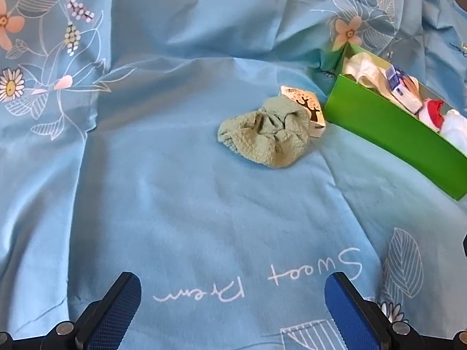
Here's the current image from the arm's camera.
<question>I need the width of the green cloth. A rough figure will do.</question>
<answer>Roughly 7 centimeters</answer>
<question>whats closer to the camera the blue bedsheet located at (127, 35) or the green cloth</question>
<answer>The green cloth</answer>
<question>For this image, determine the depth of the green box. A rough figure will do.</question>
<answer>Roughly 29 centimeters</answer>
